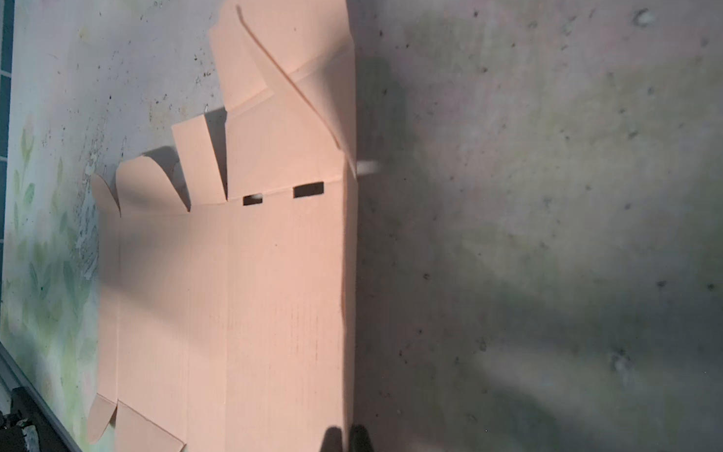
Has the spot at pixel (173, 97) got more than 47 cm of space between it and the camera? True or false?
false
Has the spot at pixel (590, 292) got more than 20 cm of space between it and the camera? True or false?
false
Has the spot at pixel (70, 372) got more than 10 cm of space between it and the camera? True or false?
true
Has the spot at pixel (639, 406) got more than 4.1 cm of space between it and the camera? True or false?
true
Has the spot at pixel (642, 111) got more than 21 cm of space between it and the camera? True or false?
false
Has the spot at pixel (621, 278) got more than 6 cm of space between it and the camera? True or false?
true
